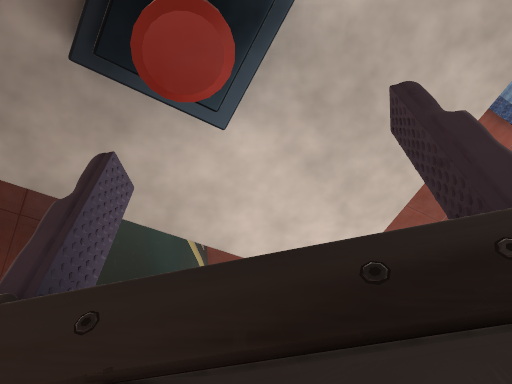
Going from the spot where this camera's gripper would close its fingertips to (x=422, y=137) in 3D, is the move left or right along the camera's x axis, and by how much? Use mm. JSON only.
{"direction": "right", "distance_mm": 52}

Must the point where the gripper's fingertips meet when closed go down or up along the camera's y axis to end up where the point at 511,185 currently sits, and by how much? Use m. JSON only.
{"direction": "down", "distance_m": 0.020}

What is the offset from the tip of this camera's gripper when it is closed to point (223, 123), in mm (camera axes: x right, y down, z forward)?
(-17, -19, 66)

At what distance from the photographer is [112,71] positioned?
0.633ft

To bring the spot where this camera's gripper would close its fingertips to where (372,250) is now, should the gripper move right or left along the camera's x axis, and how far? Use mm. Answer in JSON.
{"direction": "right", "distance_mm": 22}

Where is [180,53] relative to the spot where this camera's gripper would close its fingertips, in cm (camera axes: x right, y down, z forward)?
(-2.2, -2.3, -3.3)

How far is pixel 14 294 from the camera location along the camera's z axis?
95 mm

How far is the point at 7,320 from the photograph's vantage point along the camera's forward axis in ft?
0.232

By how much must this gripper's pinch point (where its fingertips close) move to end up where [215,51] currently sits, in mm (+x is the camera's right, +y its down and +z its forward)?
(-11, -24, -32)

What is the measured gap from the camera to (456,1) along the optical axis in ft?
0.749

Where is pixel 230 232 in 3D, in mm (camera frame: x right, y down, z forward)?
(-20, 32, 297)

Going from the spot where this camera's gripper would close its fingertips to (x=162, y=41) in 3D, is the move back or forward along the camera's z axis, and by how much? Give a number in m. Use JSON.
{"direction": "back", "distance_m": 0.036}

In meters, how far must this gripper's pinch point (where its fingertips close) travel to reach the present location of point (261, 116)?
0.102

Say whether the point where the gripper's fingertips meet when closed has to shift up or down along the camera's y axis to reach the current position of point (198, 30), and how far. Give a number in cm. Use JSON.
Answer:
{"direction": "up", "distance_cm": 2.9}

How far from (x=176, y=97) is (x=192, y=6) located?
0.096 ft

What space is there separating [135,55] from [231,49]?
0.031 meters

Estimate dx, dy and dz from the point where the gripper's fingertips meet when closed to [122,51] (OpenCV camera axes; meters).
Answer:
(-0.063, -0.047, 0.028)

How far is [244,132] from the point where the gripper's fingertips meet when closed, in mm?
104

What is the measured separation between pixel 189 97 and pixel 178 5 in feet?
0.094

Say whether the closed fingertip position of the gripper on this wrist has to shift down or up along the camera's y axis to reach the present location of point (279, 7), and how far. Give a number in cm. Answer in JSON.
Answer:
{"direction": "up", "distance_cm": 7.3}
